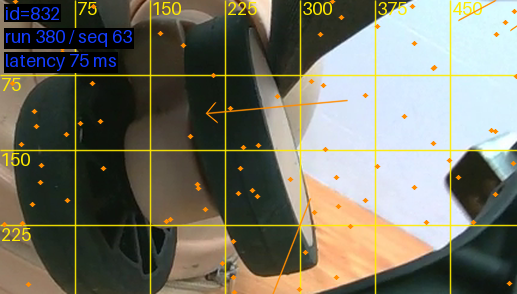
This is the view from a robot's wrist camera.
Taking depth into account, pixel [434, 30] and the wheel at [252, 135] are 64.4 centimeters apart.
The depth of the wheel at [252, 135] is 9.9 centimeters.
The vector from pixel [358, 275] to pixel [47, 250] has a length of 51.5 centimeters.
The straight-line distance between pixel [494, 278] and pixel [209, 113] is 13.5 centimeters.
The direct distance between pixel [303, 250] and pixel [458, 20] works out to 64.7 centimeters.
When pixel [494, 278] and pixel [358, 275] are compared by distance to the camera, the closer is pixel [494, 278].
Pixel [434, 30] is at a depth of 68.8 centimeters.
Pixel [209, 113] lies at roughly 10.0 centimeters from the camera.
